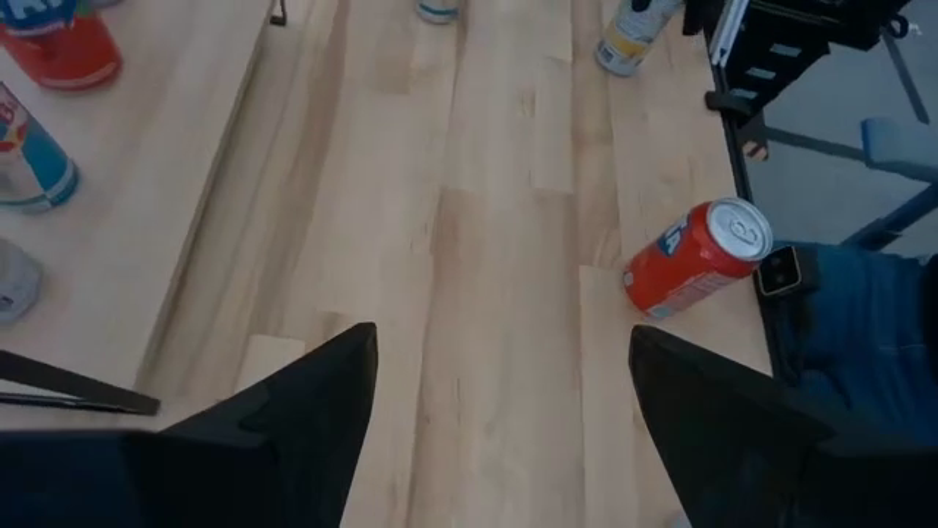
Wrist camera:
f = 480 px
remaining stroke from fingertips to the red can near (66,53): 26.9 cm
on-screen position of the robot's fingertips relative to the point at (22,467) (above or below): Above
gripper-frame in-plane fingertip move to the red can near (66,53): Left: 30.0 cm, up: 8.5 cm
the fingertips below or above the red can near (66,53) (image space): Below
